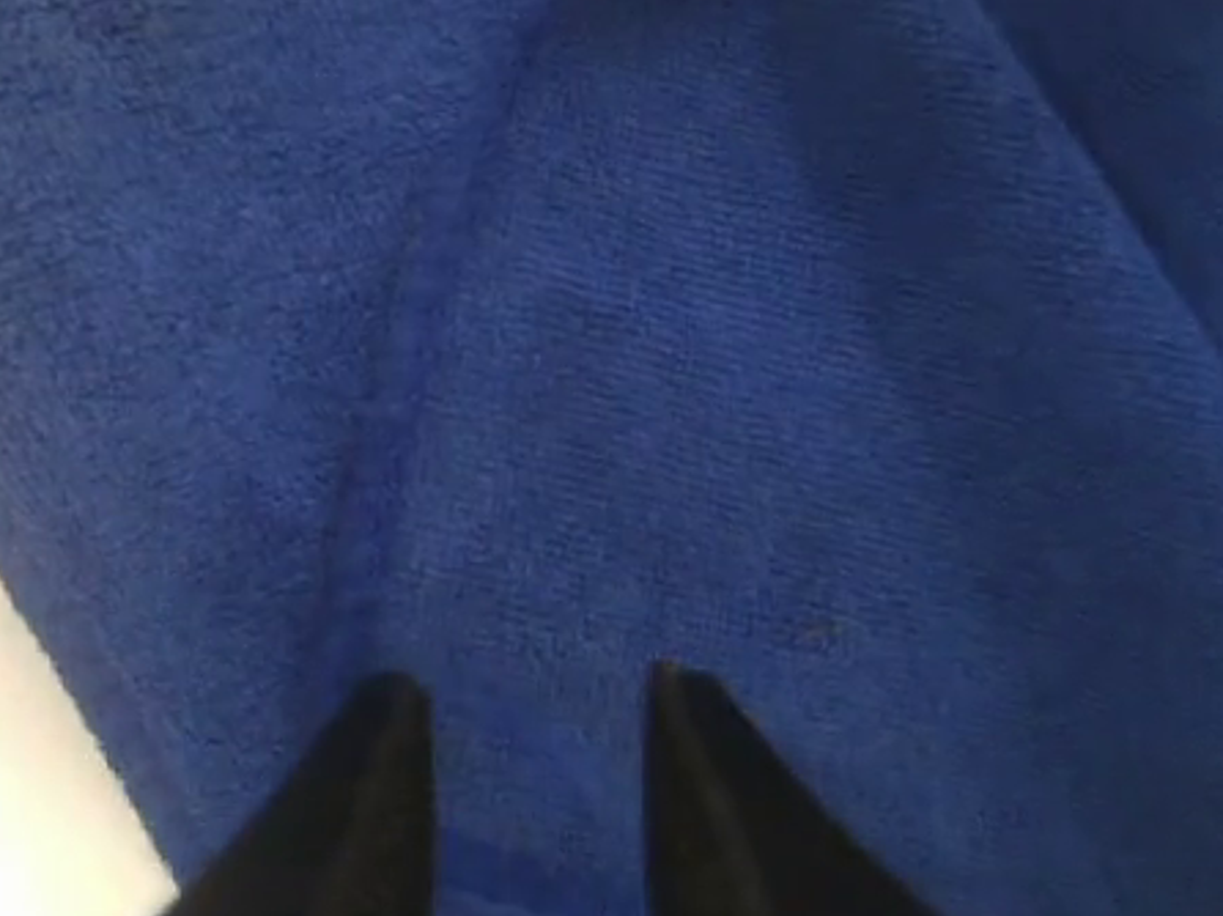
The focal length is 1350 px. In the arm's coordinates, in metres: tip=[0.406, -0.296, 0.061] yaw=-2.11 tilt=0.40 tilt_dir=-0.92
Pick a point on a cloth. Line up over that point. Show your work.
Cloth: at (514, 259)
Where the gripper would land: (496, 707)
Error right in the picture ≈ 0.001 m
Error up in the picture ≈ 0.049 m
Picture right, in the arm's axes = (cos(yaw), sin(yaw)) = (cos(-2.11), sin(-2.11)) = (-0.513, -0.858)
Picture up, in the arm's axes = (-sin(yaw), cos(yaw)) = (0.858, -0.513)
Move = error right × picture right + error up × picture up = 0.001 × (-0.513, -0.858) + 0.049 × (0.858, -0.513) = (0.042, -0.026) m
Goal = tip + move = (0.406, -0.296) + (0.042, -0.026) = (0.448, -0.322) m
Distance to move = √(0.042² + (-0.026)²) = 0.049 m
Lined up before the move (within 0.02 m)? 0.049 ≥ 0.02, so no
